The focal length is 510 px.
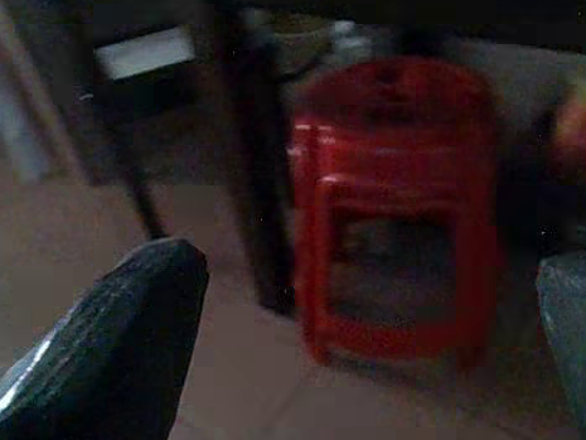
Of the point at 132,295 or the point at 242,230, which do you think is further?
the point at 242,230

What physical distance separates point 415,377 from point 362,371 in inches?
3.82

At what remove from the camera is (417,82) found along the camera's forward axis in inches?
31.65

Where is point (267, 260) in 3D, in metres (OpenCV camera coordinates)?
(-0.046, 0.076, 0.956)

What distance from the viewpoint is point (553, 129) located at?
1010 mm

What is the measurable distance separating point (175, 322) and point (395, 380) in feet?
2.887

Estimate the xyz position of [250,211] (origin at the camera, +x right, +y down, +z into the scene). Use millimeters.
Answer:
(-73, -15, 894)

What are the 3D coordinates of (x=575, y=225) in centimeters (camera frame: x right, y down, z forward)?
(58.4, 1.0, 100.7)

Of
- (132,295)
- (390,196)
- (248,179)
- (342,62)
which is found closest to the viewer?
(132,295)

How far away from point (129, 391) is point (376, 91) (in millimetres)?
774

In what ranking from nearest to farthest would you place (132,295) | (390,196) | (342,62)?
(132,295), (390,196), (342,62)

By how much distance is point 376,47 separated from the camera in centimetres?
108.8

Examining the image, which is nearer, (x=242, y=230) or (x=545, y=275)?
(x=545, y=275)

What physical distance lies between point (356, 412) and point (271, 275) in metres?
0.297

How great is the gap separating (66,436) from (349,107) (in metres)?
0.738

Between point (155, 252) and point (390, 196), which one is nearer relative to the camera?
point (155, 252)

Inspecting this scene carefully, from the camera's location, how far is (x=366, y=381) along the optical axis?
2.965 feet

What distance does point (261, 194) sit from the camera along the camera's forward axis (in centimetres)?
87.0

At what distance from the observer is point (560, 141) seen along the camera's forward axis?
38.08 inches

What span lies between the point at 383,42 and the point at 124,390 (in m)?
1.130

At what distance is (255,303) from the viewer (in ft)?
3.605

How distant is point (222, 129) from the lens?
2.698 feet

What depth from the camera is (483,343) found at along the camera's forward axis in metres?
0.851
